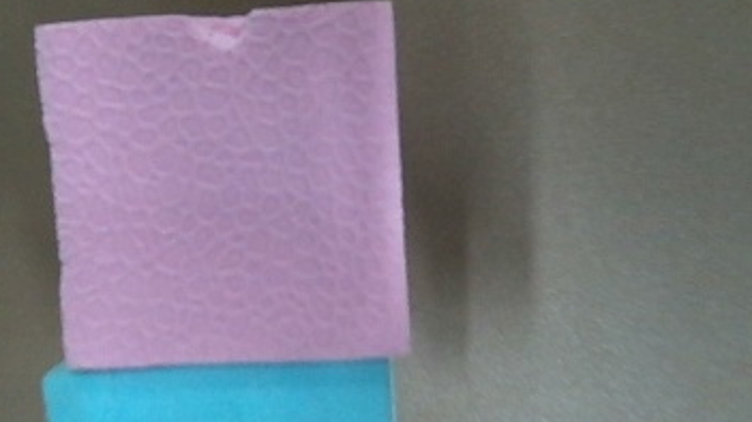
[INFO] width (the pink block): 5.8cm
